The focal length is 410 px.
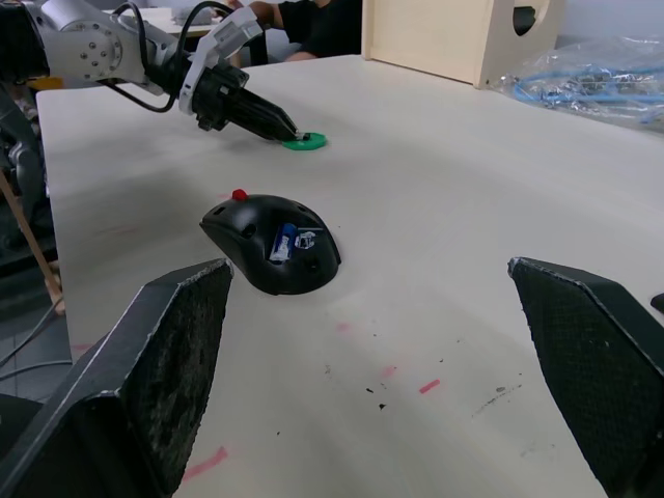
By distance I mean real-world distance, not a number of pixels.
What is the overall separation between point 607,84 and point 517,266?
0.552m

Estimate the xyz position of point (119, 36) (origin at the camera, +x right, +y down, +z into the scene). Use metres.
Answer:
(-0.193, -0.191, 0.366)

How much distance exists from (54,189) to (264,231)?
24.1 cm

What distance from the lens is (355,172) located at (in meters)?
0.370

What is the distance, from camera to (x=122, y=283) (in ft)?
0.803

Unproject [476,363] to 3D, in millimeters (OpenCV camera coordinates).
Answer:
(68, 55, 187)

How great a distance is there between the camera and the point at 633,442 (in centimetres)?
6.2

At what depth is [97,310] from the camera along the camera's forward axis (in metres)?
0.224

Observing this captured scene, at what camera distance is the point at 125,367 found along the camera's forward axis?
57mm

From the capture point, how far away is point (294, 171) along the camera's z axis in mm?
373

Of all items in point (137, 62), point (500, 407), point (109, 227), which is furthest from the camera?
point (137, 62)

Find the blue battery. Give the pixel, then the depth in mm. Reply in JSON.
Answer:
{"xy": [282, 242], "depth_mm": 244}

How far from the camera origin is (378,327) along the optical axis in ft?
0.685

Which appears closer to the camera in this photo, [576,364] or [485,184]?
[576,364]

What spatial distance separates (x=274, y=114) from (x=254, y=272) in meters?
0.231

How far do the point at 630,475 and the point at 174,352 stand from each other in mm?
77

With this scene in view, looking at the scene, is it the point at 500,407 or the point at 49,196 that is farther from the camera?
the point at 49,196

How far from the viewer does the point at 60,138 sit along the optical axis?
0.469 meters
